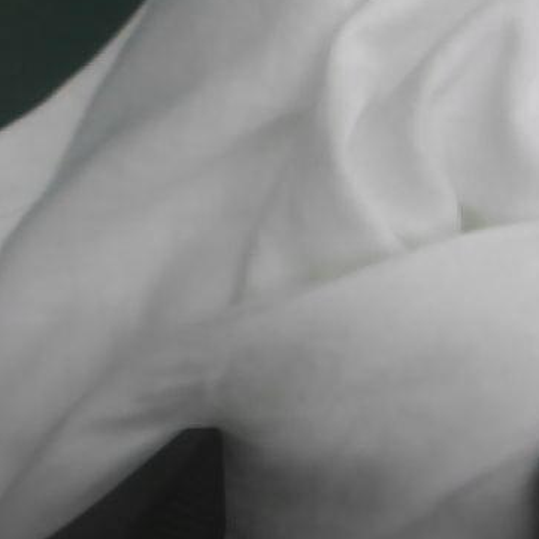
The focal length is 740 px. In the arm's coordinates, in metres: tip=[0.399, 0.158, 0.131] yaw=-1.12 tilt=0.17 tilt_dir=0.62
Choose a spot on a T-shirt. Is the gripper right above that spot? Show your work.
T-shirt: at (426, 191)
Going straight down, the gripper lands at: (387, 484)
Offset right in the image ≈ 0.005 m
Offset up in the image ≈ 0.047 m
Image right, in the arm's axes = (cos(yaw), sin(yaw)) = (cos(-1.12), sin(-1.12)) = (0.436, -0.900)
Image up, in the arm's axes = (-sin(yaw), cos(yaw)) = (0.900, 0.436)
Move = offset right * image right + offset up * image up = 0.005 * (0.436, -0.900) + 0.047 * (0.900, 0.436) = (0.044, 0.016) m
Goal = tip + move = (0.399, 0.158) + (0.044, 0.016) = (0.443, 0.174) m
Length of the move = sqrt(0.044^2 + 0.016^2) = 0.047 m
Lined up (within 0.02 m)? 0.047 >= 0.02, so no
